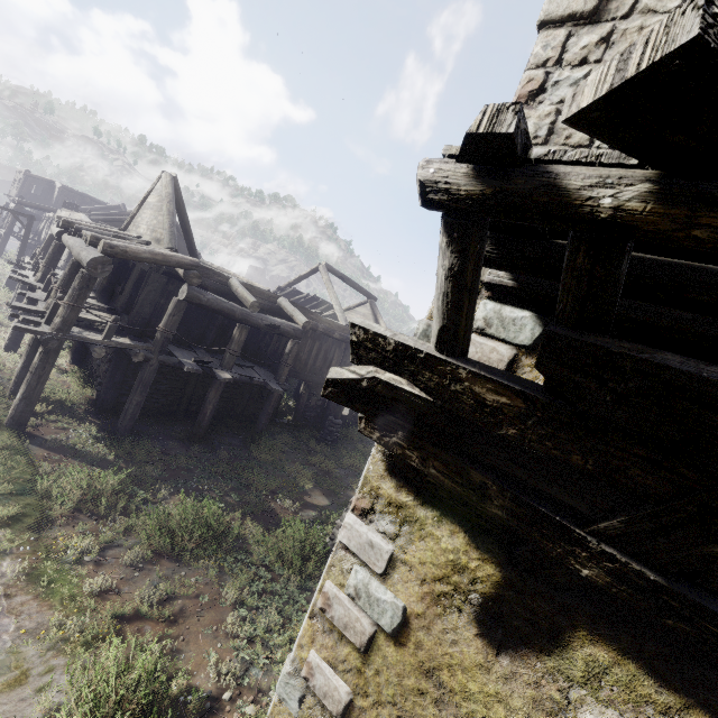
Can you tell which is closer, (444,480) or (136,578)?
(444,480)

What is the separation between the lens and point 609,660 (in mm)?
2938

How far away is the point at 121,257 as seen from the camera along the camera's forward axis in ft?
32.3

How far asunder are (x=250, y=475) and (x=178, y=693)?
22.1 ft

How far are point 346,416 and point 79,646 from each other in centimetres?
1598

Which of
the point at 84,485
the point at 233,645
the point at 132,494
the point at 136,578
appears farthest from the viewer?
the point at 132,494

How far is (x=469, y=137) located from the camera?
1.70m

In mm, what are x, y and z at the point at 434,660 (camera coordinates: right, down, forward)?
(768, 3056, 3643)

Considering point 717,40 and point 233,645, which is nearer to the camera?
point 717,40

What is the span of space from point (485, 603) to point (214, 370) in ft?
34.5

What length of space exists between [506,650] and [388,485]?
1803 mm

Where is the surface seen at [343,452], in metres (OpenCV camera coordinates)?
(-0.70, 4.33, 16.58)

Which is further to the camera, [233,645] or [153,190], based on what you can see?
[153,190]

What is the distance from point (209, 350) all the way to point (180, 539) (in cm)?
828

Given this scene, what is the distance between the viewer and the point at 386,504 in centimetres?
412

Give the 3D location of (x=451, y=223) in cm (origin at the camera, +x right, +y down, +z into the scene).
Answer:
(57, -83, 220)

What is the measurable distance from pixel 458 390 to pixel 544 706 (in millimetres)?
2920

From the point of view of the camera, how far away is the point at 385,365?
320 centimetres

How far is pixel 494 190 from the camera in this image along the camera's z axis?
6.15ft

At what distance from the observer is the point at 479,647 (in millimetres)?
3445

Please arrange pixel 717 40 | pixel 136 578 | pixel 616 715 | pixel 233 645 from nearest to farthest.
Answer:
1. pixel 717 40
2. pixel 616 715
3. pixel 233 645
4. pixel 136 578

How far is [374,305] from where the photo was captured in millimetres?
24969

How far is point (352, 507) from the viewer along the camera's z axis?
4.38m
